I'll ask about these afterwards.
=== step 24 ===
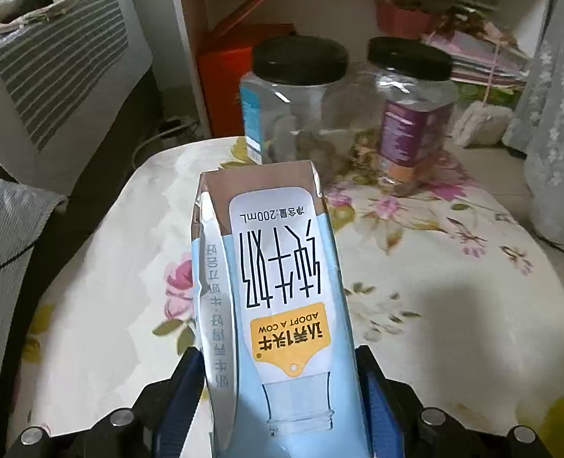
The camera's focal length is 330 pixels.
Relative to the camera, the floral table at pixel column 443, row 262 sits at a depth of 30.5 cm.
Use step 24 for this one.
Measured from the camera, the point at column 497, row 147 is 90.0 cm away.
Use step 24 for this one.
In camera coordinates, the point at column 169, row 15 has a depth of 85.4 cm.
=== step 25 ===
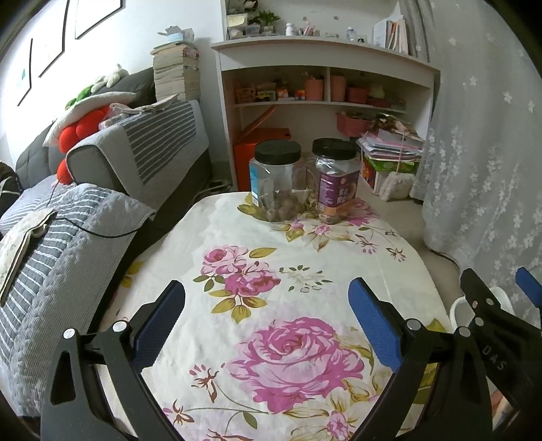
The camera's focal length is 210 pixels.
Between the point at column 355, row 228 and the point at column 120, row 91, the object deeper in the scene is the point at column 120, row 91.
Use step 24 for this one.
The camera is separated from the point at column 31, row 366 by 24.7 cm.
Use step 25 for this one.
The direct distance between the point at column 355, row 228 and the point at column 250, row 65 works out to 71.5 cm.
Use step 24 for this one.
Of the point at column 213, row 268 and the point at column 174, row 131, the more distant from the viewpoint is the point at column 174, row 131.
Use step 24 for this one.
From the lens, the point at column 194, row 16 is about 72.7 cm away.
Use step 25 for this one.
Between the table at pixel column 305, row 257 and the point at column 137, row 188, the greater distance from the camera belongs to the point at column 137, row 188.
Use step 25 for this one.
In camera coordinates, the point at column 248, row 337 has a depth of 26.9 cm.
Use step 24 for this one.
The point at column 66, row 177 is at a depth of 50.9 cm.
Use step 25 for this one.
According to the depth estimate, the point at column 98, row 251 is 31.7 cm from the camera.
